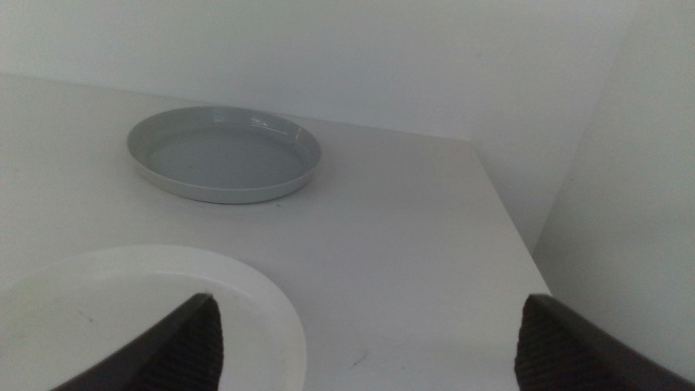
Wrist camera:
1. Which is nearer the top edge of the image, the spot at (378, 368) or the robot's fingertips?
The robot's fingertips.
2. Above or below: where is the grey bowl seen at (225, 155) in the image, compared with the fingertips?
Above.
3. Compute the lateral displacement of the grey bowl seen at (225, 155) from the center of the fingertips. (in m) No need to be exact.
Left 0.14 meters.
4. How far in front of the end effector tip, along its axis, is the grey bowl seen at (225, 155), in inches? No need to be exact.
16 inches.
